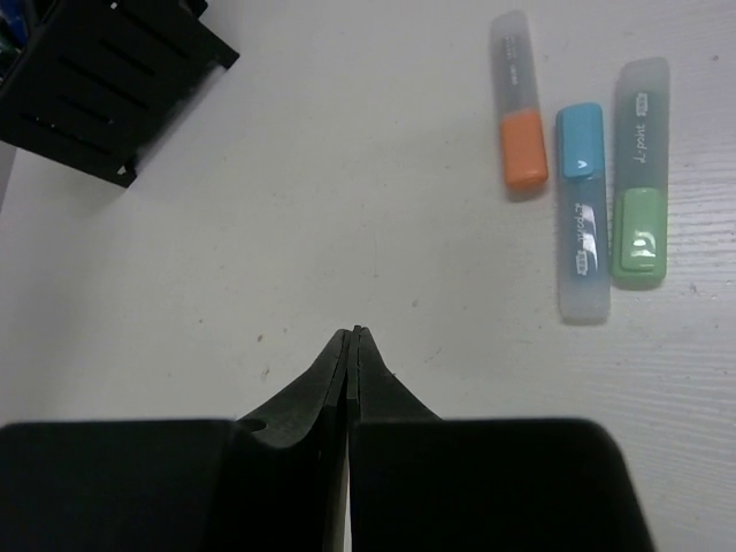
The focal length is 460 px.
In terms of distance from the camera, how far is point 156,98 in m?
0.419

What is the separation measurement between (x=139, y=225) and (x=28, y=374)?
0.231 meters

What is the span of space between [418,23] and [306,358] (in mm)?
253

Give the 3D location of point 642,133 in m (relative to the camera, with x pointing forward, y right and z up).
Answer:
(0.225, 0.136, 0.073)

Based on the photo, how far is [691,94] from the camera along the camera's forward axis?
22.9cm

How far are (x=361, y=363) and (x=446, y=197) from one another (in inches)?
7.86

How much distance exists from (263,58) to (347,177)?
16.8 centimetres

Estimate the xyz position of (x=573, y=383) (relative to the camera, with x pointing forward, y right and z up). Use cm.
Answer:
(23.1, 10.4, -5.3)

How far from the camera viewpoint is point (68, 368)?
47.0 centimetres

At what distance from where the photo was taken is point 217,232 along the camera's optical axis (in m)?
0.392

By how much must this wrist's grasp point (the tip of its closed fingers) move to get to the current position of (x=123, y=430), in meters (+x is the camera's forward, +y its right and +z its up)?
(-0.115, -0.013, 0.008)

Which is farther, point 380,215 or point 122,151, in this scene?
point 122,151

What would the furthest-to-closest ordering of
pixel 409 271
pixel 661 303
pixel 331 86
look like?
pixel 331 86 → pixel 409 271 → pixel 661 303

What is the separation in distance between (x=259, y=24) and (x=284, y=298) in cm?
26.8

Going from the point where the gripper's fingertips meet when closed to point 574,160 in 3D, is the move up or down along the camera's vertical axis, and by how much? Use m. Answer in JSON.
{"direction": "up", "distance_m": 0.081}

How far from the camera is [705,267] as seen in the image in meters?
0.212

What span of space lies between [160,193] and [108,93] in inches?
3.81

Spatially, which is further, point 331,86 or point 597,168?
point 331,86

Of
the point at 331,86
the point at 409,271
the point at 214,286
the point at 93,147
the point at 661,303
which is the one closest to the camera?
the point at 661,303

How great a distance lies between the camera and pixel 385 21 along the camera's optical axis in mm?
343

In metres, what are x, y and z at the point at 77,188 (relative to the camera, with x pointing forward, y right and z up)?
(0.537, -0.349, 0.109)

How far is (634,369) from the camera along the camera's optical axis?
21.8cm

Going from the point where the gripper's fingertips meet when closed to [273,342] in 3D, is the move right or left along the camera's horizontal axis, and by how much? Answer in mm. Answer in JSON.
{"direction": "left", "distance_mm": 67}

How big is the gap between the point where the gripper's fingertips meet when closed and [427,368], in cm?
13.4

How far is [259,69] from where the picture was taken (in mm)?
407

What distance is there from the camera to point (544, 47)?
10.79 inches
